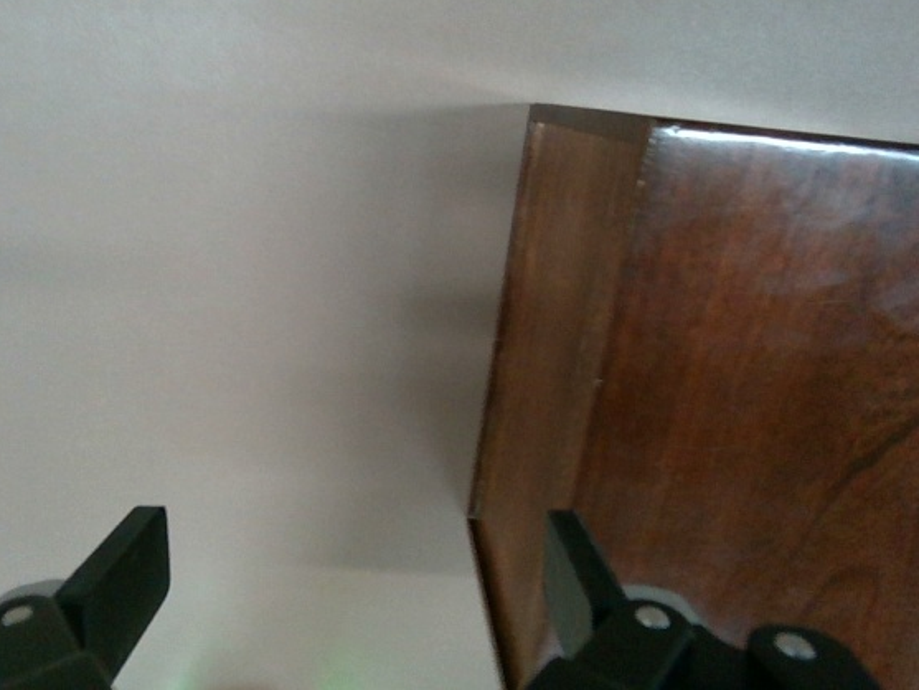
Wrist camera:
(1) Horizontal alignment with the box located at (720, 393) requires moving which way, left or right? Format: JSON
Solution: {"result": "right"}
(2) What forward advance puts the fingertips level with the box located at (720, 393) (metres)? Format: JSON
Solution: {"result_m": 0.12}
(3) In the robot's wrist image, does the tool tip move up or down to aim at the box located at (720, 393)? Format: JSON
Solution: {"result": "up"}
